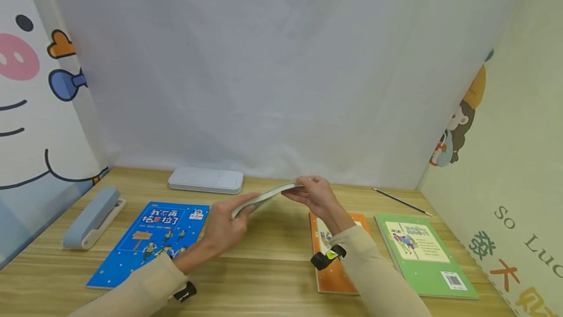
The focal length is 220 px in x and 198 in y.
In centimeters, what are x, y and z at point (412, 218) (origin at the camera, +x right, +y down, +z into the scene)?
(36.6, 18.7, 64.4)

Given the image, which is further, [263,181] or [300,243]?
[263,181]

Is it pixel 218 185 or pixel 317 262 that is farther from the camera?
pixel 218 185

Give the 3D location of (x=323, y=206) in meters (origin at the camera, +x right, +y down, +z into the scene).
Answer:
(0.075, 0.101, 0.438)

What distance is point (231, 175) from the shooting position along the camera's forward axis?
0.68 m

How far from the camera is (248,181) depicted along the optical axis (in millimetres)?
711

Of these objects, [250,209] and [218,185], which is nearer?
[250,209]

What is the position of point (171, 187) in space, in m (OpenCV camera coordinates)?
(-0.326, 0.090, 0.641)

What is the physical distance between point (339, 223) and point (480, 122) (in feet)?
1.59

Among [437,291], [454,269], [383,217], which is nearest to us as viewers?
[437,291]

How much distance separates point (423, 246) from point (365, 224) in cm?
14.4

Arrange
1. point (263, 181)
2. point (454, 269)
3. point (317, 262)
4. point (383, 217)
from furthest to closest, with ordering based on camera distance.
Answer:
point (263, 181) → point (383, 217) → point (454, 269) → point (317, 262)

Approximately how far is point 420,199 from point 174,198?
29.56 inches

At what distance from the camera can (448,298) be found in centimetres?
44.9

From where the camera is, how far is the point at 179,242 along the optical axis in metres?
0.49

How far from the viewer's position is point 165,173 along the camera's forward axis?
0.68 meters

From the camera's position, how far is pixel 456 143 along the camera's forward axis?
63.7 cm

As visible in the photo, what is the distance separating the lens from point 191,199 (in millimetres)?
604

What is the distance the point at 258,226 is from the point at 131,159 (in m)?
0.46

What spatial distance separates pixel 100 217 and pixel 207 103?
0.39m

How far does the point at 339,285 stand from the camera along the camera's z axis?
0.46 m

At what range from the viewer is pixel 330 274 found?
46.8 cm

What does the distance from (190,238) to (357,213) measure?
17.38 inches
